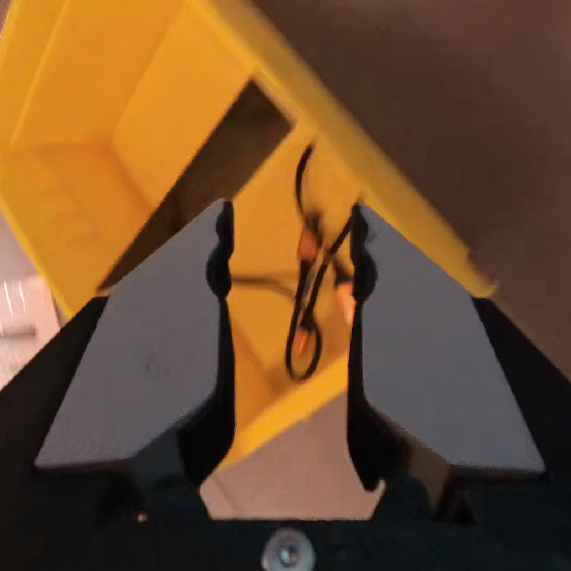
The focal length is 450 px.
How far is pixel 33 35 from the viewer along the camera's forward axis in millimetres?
278

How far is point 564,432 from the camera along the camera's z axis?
69 millimetres

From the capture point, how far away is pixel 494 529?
2.30 inches

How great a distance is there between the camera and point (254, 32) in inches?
8.88

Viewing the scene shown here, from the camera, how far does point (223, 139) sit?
25.0cm

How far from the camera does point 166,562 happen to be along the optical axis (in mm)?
53

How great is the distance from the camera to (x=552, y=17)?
201 millimetres

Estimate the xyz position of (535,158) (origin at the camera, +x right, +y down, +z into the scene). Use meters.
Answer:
(0.128, -0.067, 0.220)

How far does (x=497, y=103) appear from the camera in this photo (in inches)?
8.78

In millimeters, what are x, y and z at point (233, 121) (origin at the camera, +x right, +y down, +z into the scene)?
(-31, -98, 254)

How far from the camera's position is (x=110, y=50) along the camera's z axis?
31.3cm

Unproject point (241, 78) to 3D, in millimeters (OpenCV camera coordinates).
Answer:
(-31, -148, 301)
